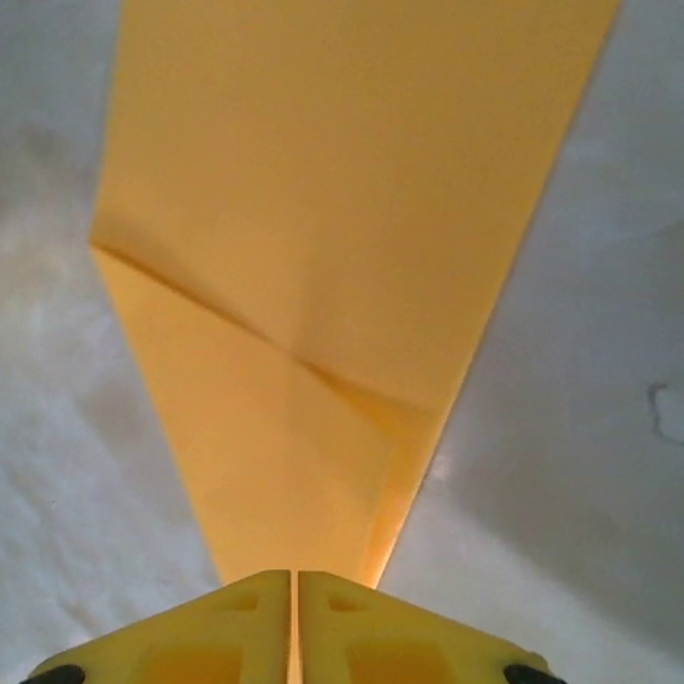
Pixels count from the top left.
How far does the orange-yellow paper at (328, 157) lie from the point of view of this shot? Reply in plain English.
That's 4 inches.
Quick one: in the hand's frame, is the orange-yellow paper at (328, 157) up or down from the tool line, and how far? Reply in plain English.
Around 2 inches up, I think.
